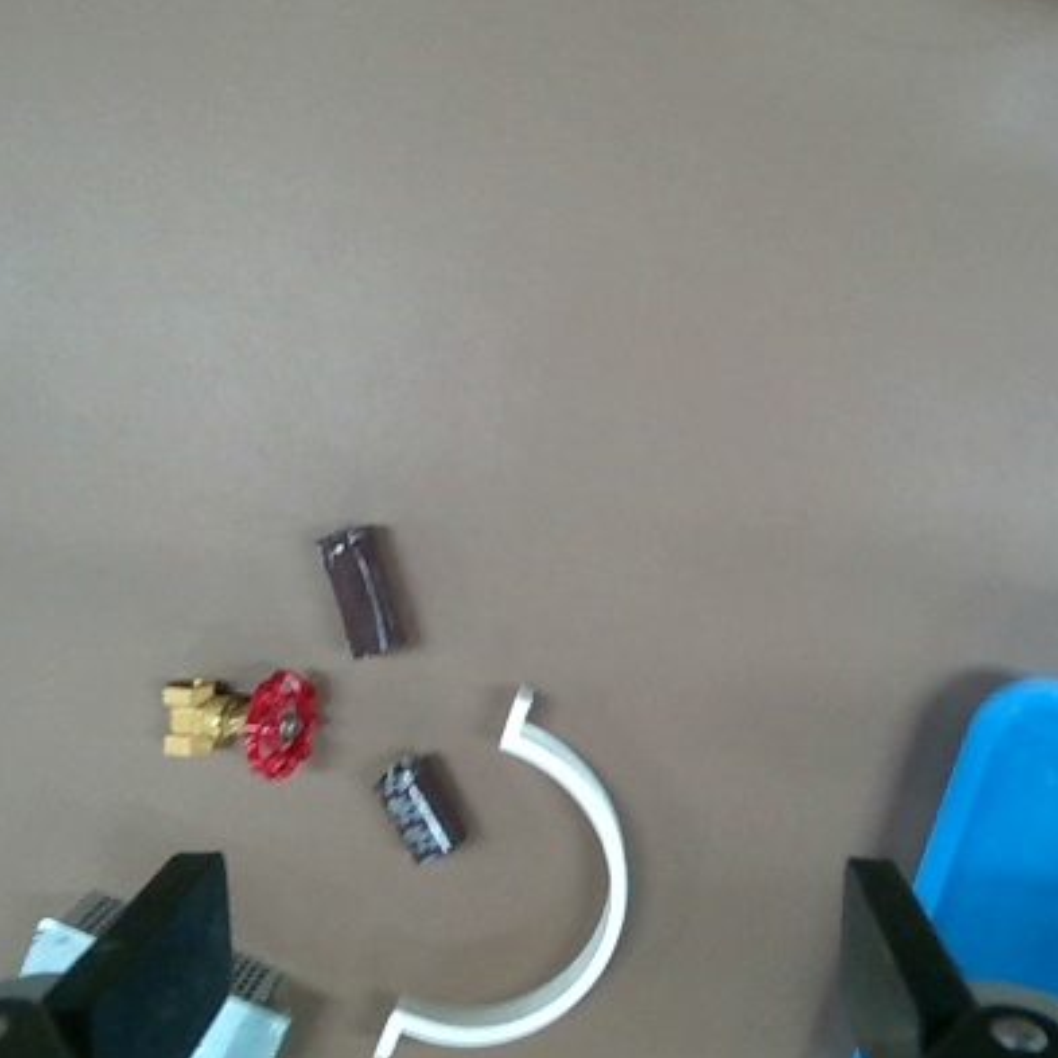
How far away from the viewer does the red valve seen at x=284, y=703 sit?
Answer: 49.7 cm.
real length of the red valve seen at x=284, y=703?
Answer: 5.2 cm.
